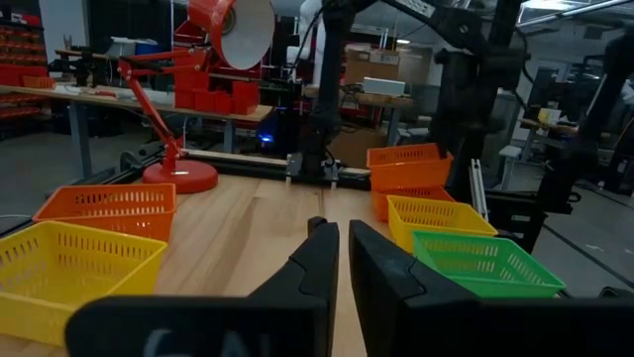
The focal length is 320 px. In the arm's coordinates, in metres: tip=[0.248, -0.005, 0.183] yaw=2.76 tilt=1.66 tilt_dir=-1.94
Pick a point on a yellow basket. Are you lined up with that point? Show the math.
Yellow basket: pixel (69, 263)
Where the gripper would land if it went straight down: below the picture
Gap right in the picture ≈ -0.278 m
Gap up in the picture ≈ 0.223 m
Picture right, in the arm's axes = (cos(yaw), sin(yaw)) = (cos(2.76), sin(2.76)) = (-0.928, 0.372)
Picture up, in the arm's axes = (-sin(yaw), cos(yaw)) = (-0.372, -0.928)
Move = gap right × picture right + gap up × picture up = -0.278 × (-0.928, 0.372) + 0.223 × (-0.372, -0.928) = (0.175, -0.310) m
Goal = tip + move = (0.248, -0.005) + (0.175, -0.310) = (0.423, -0.315) m
Distance to move = √(0.175² + (-0.310)²) = 0.356 m
Lined up (within 0.02 m)? 0.356 ≥ 0.02, so no
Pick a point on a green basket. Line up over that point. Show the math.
Green basket: pixel (487, 264)
Where the gripper would land if it went straight down: below the picture
Gap right in the picture ≈ 0.259 m
Gap up in the picture ≈ 0.324 m
Picture right, in the arm's axes = (cos(yaw), sin(yaw)) = (cos(2.76), sin(2.76)) = (-0.928, 0.372)
Picture up, in the arm's axes = (-sin(yaw), cos(yaw)) = (-0.372, -0.928)
Move = gap right × picture right + gap up × picture up = 0.259 × (-0.928, 0.372) + 0.324 × (-0.372, -0.928) = (-0.361, -0.204) m
Goal = tip + move = (0.248, -0.005) + (-0.361, -0.204) = (-0.113, -0.209) m
Distance to move = √((-0.361)² + (-0.204)²) = 0.415 m
Lined up before moving (within 0.02 m)? 0.415 ≥ 0.02, so no
